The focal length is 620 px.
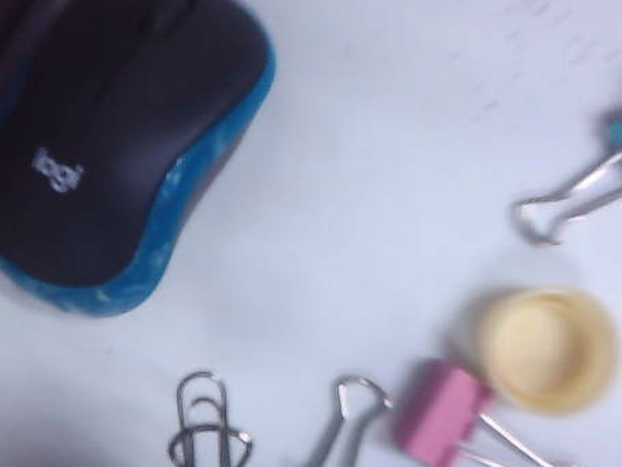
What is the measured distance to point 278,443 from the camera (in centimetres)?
16.5

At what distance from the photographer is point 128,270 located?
0.14 meters

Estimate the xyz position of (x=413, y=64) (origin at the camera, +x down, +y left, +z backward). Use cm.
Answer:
(-4.8, -2.9, -17.9)

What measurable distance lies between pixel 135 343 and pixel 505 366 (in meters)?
0.10

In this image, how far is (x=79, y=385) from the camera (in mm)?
167

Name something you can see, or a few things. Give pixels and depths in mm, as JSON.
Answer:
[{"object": "black-and-blue computer mouse", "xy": [120, 142], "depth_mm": 139}, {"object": "pink clip", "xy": [443, 414], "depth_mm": 156}]

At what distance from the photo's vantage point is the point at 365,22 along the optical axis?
0.594ft

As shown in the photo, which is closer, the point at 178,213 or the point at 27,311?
the point at 178,213

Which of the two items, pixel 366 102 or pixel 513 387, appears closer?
pixel 513 387

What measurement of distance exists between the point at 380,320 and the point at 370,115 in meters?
0.06

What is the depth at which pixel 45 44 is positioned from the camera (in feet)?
0.49

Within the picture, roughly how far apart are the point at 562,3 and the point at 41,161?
5.77 inches

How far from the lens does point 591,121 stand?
177 millimetres

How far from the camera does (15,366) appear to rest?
168mm

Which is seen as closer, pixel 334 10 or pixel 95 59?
pixel 95 59

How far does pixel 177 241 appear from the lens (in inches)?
6.78

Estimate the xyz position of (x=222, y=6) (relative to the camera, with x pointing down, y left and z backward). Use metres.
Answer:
(-0.059, 0.023, -0.162)
